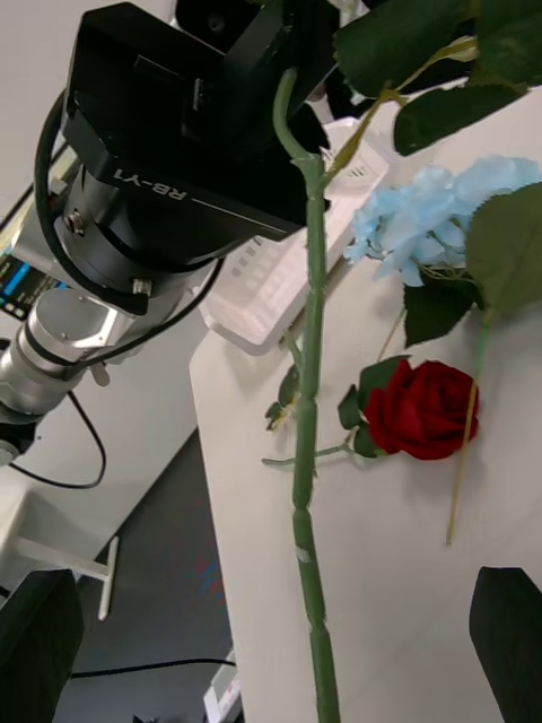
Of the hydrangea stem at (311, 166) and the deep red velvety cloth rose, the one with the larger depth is the deep red velvety cloth rose.
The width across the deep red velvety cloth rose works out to 0.07 m.
